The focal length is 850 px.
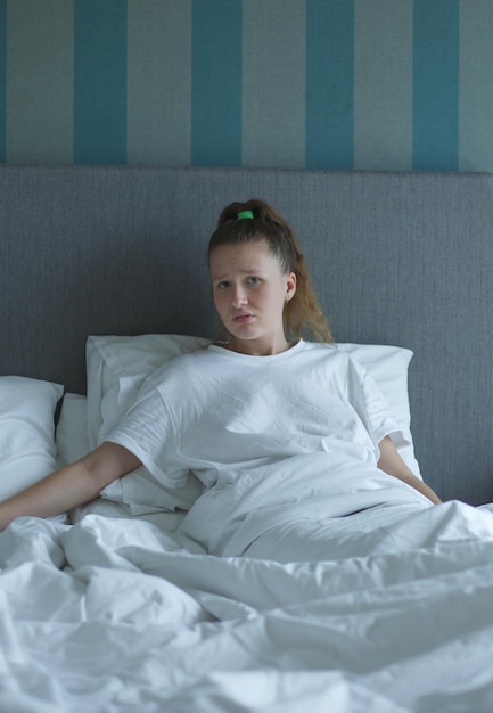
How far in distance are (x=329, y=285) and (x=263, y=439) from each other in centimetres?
64

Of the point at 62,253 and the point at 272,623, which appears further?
the point at 62,253

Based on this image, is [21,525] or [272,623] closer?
[272,623]

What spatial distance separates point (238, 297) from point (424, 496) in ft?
2.00

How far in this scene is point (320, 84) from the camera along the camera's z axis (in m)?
2.47

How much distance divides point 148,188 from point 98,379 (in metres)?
0.54

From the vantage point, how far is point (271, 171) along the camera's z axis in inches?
91.4

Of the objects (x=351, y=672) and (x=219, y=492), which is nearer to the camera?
(x=351, y=672)

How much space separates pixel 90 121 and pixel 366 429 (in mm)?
1191

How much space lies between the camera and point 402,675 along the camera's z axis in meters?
0.90

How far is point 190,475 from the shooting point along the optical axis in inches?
76.7

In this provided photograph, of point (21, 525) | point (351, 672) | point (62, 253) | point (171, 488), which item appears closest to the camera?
point (351, 672)

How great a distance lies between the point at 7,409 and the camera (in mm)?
2027

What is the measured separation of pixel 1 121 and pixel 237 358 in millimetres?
1035

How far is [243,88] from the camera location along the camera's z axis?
2453 millimetres

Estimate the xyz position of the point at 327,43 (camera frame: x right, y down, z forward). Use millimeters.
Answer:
(235, -909, 2479)

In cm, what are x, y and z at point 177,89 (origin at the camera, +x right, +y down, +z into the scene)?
(-20, -76, 244)

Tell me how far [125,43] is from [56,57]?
20cm

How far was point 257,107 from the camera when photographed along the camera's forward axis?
8.06 feet

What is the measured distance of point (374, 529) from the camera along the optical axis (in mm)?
1489

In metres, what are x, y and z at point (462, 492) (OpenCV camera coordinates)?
(0.59, 0.37, 2.34)

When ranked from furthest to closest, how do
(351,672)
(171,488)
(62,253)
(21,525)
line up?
1. (62,253)
2. (171,488)
3. (21,525)
4. (351,672)

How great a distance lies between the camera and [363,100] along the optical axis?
8.16 feet
